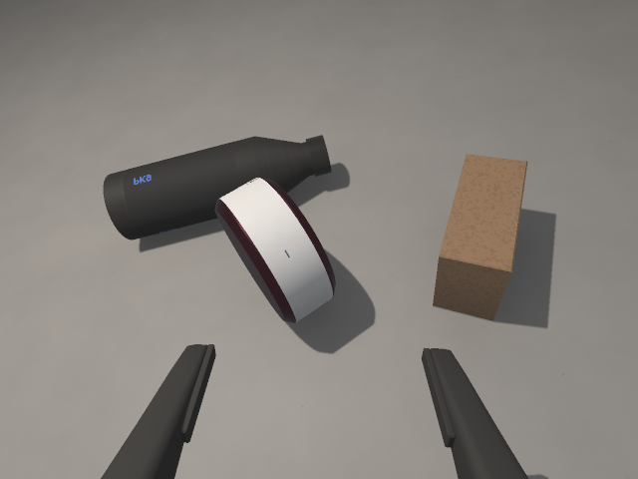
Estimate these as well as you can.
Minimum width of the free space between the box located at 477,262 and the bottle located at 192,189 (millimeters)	95
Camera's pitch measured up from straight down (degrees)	39
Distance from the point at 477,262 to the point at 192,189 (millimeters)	195
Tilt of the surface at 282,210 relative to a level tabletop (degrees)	17
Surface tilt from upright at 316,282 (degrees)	13
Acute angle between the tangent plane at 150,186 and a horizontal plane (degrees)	29
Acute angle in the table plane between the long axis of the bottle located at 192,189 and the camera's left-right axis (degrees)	11
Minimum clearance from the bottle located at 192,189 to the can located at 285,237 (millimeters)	24
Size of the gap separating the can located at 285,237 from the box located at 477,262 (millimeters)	55
